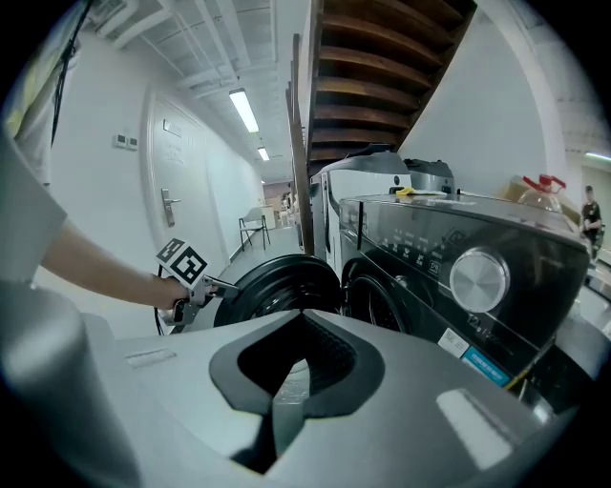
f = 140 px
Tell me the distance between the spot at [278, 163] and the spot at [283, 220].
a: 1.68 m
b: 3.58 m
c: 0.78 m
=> a
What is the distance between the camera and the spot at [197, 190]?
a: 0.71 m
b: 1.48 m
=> b
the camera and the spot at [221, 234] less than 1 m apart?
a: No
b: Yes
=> a
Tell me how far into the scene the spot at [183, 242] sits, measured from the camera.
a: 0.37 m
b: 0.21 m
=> b
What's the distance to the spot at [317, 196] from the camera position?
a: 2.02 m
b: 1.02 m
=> b
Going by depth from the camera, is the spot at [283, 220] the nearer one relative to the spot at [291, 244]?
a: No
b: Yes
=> a
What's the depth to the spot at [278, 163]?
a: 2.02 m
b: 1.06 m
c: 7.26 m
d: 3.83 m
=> d
